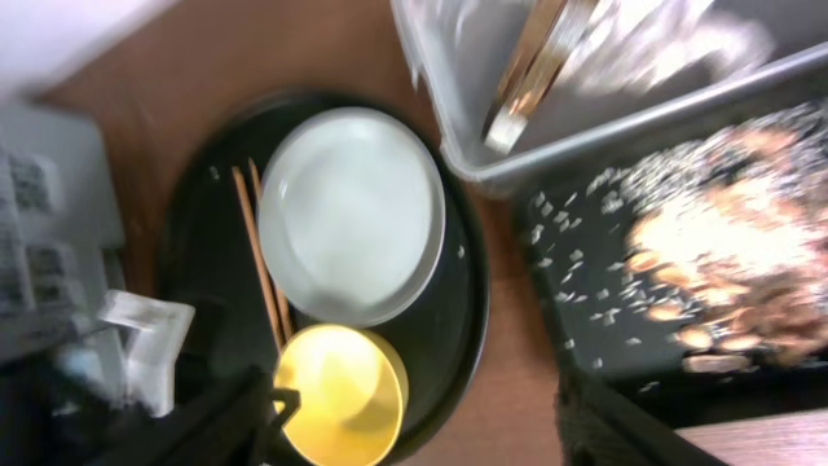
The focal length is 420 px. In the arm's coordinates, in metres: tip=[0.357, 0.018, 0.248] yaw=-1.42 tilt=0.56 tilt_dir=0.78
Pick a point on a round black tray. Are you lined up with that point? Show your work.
Round black tray: at (435, 334)
Where the gripper would land: (522, 281)
Error right in the image ≈ -0.072 m
Error up in the image ≈ -0.049 m
Image right, in the arm's axes = (cos(yaw), sin(yaw)) = (cos(-1.42), sin(-1.42)) = (0.150, -0.989)
Image up, in the arm's axes = (-sin(yaw), cos(yaw)) = (0.989, 0.150)
Move = error right × image right + error up × image up = -0.072 × (0.150, -0.989) + (-0.049) × (0.989, 0.150) = (-0.059, 0.064) m
Goal = tip + move = (0.357, 0.018) + (-0.059, 0.064) = (0.298, 0.082) m
Distance to move = √((-0.059)² + 0.064²) = 0.087 m
Lined up (within 0.02 m)? 0.087 ≥ 0.02, so no
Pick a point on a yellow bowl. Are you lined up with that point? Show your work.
Yellow bowl: at (340, 364)
Where the gripper would land: (522, 281)
Error right in the image ≈ -0.161 m
Error up in the image ≈ -0.084 m
Image right, in the arm's axes = (cos(yaw), sin(yaw)) = (cos(-1.42), sin(-1.42)) = (0.150, -0.989)
Image up, in the arm's axes = (-sin(yaw), cos(yaw)) = (0.989, 0.150)
Move = error right × image right + error up × image up = -0.161 × (0.150, -0.989) + (-0.084) × (0.989, 0.150) = (-0.107, 0.147) m
Goal = tip + move = (0.357, 0.018) + (-0.107, 0.147) = (0.250, 0.165) m
Distance to move = √((-0.107)² + 0.147²) = 0.182 m
Lined up (within 0.02 m)? 0.182 ≥ 0.02, so no
